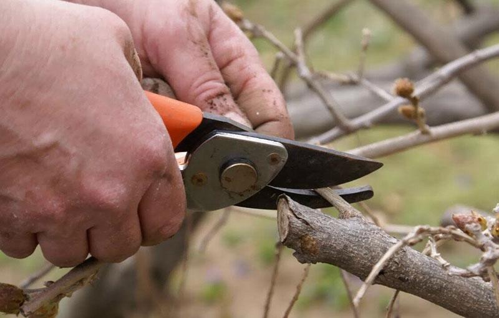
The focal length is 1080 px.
the curved cutting blade near 299,158 major axis length (cm) ... 8.5
the shear pivot bolt near 239,177 width (cm) ... 1.7
the curved cutting blade near 299,158 span across (cm) ... 2.1
width (the small branch near 300,66) (cm) ... 0.6
the orange handle grip z-depth (cm) ... 47.3
the pruning shears depth (cm) ... 47.6
